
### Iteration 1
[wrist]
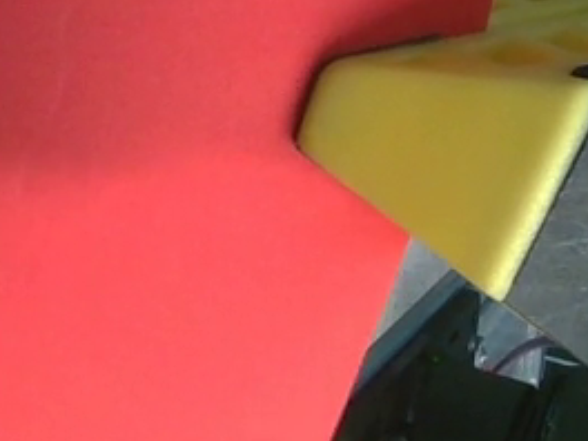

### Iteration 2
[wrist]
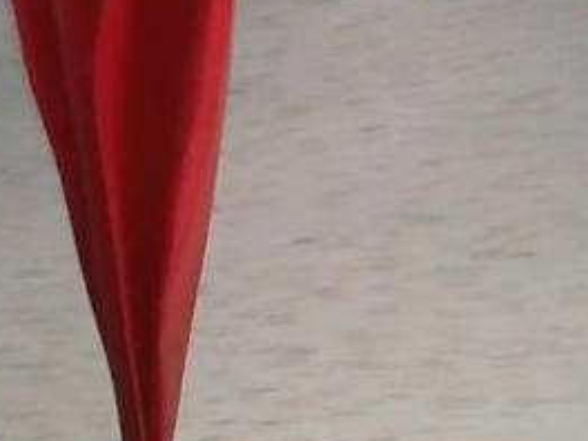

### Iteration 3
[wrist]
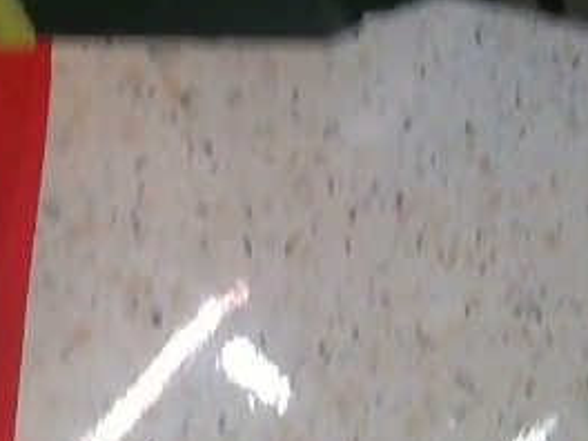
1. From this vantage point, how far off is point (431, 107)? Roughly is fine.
0.19 m
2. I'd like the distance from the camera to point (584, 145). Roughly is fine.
0.22 m
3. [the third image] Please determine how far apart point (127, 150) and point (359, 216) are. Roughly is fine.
0.05 m
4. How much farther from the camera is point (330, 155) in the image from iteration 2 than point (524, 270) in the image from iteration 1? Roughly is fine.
0.16 m
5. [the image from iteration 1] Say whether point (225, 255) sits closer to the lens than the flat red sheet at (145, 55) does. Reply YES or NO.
NO
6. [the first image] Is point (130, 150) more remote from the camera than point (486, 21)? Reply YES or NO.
NO
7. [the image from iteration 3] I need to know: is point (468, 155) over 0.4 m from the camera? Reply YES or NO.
NO
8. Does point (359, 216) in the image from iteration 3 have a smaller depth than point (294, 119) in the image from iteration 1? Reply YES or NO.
NO
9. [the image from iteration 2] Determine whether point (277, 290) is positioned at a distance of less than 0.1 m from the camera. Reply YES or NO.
NO
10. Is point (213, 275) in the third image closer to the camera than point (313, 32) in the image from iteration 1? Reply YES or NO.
NO
